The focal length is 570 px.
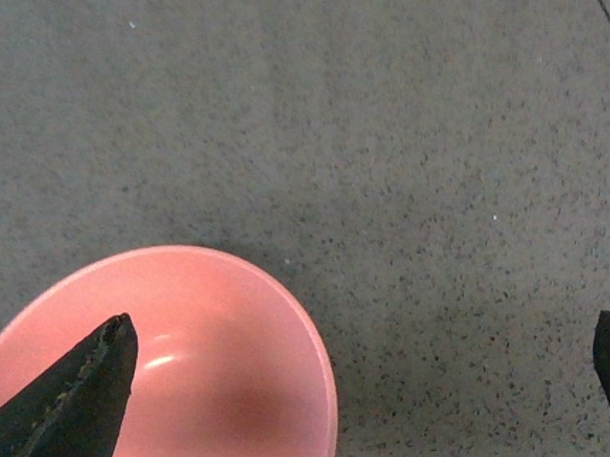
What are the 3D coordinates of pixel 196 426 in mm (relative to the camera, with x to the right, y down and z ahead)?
(-47, 86, 251)

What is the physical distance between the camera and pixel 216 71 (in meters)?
0.39

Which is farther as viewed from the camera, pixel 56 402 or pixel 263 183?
pixel 263 183

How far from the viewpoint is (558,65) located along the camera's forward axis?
1.160 feet

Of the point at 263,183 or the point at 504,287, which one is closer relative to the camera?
the point at 504,287

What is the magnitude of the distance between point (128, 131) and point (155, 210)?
0.07 m

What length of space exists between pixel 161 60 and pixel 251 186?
0.14 metres

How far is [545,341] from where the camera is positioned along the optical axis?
0.834ft

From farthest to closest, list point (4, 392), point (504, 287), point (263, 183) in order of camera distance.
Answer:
point (263, 183) → point (504, 287) → point (4, 392)

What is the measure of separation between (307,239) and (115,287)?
0.10 meters

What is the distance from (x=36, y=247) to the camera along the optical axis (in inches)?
12.51

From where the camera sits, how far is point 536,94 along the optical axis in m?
0.34

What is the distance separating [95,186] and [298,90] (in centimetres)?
14.1

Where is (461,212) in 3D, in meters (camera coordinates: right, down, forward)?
(0.083, -0.009, 0.299)

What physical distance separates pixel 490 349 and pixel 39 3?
0.44 m

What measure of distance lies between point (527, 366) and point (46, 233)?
0.26m

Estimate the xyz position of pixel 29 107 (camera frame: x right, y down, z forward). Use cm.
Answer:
(-19.4, -8.5, 39.0)

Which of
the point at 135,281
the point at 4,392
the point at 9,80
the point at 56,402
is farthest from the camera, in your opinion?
the point at 9,80

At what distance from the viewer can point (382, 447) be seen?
237 millimetres

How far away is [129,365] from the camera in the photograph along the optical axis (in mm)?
100

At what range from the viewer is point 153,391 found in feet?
0.86

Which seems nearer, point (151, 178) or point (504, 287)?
point (504, 287)

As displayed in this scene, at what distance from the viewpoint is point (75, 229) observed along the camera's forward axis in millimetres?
323
